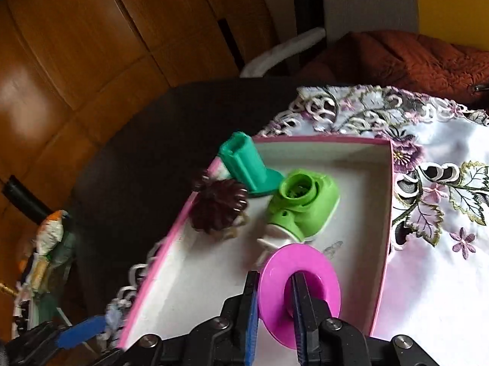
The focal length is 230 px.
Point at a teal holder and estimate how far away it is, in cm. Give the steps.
Pixel: (238, 153)
Opposite edges: (235, 178), (260, 157)
Apparent span = √((260 − 235)² + (178 − 157)²) = 33 px
Actual span ≈ 3.3 cm
Depth = focal length × actual span ÷ apparent span = 230 × 3.3 ÷ 33 = 23.0 cm
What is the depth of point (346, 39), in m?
0.554
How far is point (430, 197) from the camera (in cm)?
18.7
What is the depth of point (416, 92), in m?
0.353
